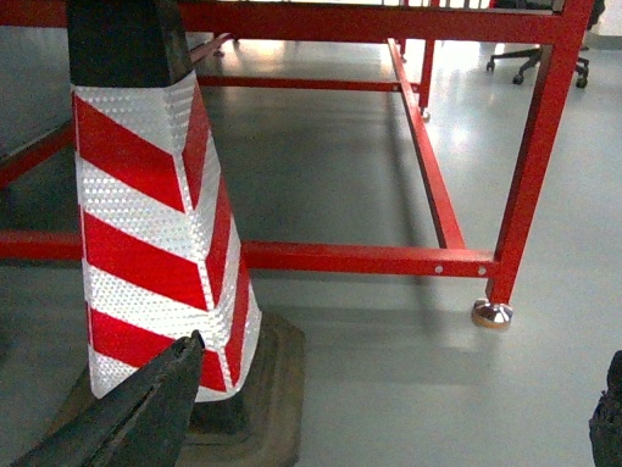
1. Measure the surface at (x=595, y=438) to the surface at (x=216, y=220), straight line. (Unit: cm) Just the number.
56.3
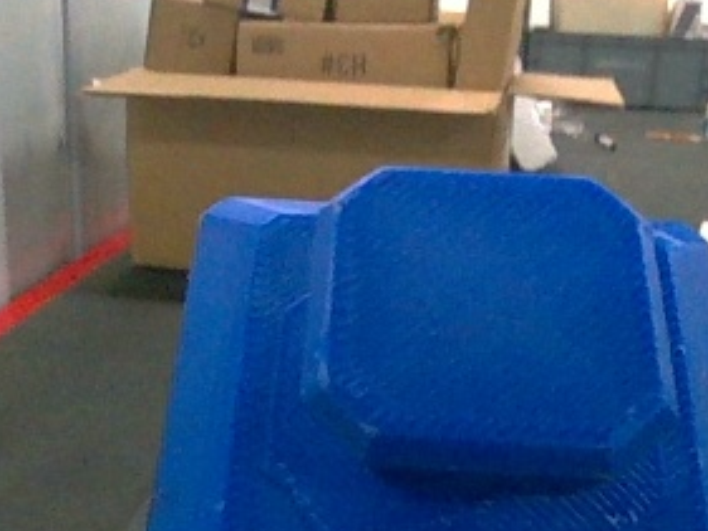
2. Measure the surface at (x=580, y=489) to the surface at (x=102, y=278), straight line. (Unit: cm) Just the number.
125.7
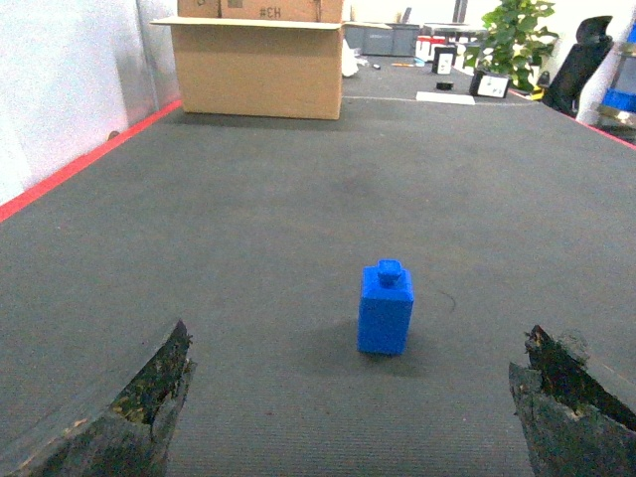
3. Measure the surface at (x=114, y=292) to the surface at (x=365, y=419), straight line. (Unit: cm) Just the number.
31.3
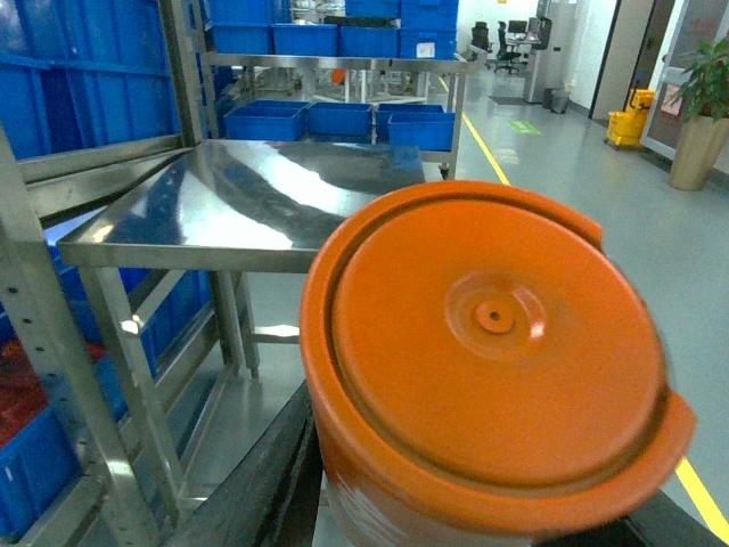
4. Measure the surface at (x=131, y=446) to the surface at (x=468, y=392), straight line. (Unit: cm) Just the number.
111.7
